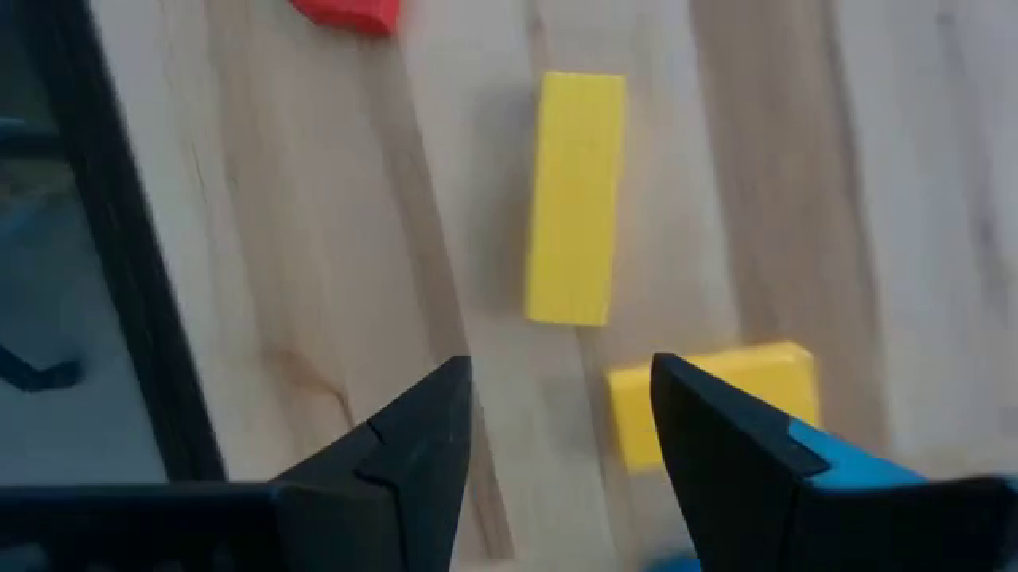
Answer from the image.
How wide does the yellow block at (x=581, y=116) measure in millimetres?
23
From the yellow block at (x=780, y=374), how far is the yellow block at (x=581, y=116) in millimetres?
99
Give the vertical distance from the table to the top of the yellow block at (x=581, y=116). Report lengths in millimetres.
15
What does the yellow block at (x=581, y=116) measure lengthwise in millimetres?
71
